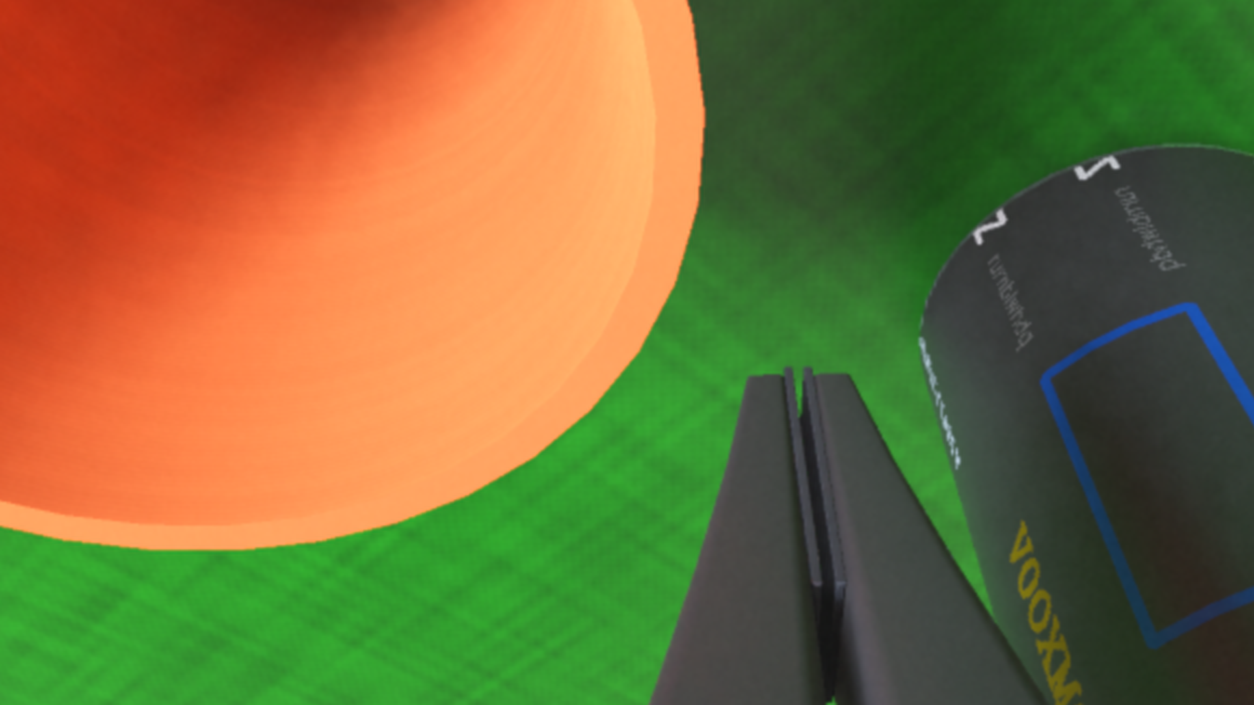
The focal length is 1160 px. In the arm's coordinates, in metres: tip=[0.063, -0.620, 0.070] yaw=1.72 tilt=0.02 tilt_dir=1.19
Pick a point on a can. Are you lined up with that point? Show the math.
Can: pixel (1166, 437)
Spot straight below the gripper: (735, 43)
Gap right in the picture ≈ 0.044 m
Gap up in the picture ≈ -0.021 m
Picture right, in the arm's axes = (cos(yaw), sin(yaw)) = (cos(1.72), sin(1.72)) = (-0.149, 0.989)
Picture up, in the arm's axes = (-sin(yaw), cos(yaw)) = (-0.989, -0.149)
Move = gap right * picture right + gap up * picture up = 0.044 * (-0.149, 0.989) + (-0.021) * (-0.989, -0.149) = (0.014, 0.047) m
Goal = tip + move = (0.063, -0.620) + (0.014, 0.047) = (0.077, -0.573) m
Length of the move = sqrt(0.014^2 + 0.047^2) = 0.049 m
Lined up (within 0.02 m)? 0.049 >= 0.02, so no
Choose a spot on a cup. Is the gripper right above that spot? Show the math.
Cup: pixel (312, 104)
Spot straight below the gripper: (735, 43)
Gap right in the picture ≈ -0.049 m
Gap up in the picture ≈ 0.008 m, after correcting for the viewing angle (in raw pixels, the point is below the landing spot)
Picture right, in the arm's axes = (cos(yaw), sin(yaw)) = (cos(1.72), sin(1.72)) = (-0.149, 0.989)
Picture up, in the arm's axes = (-sin(yaw), cos(yaw)) = (-0.989, -0.149)
Move = gap right * picture right + gap up * picture up = -0.049 * (-0.149, 0.989) + 0.008 * (-0.989, -0.149) = (-0.001, -0.050) m
Goal = tip + move = (0.063, -0.620) + (-0.001, -0.050) = (0.062, -0.670) m
Length of the move = sqrt((-0.001)^2 + (-0.050)^2) = 0.050 m
Lined up (within 0.02 m)? 0.050 >= 0.02, so no
